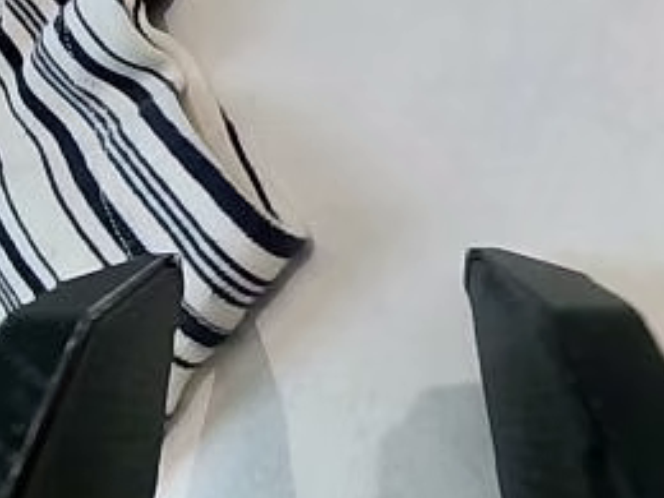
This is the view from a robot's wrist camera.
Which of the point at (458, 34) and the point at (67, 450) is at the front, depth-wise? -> The point at (67, 450).
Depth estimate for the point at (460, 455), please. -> 10.6 cm.
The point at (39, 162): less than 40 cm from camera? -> Yes.
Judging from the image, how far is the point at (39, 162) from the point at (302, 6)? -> 6.7 cm.
